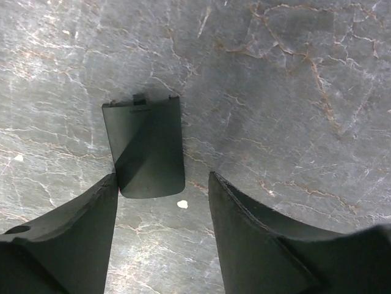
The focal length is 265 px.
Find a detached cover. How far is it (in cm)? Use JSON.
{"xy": [144, 143], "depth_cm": 13.8}
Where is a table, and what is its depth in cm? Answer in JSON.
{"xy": [305, 92], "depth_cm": 13.3}
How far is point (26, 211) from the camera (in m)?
0.16
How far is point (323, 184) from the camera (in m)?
0.16
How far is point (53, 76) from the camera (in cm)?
12.5
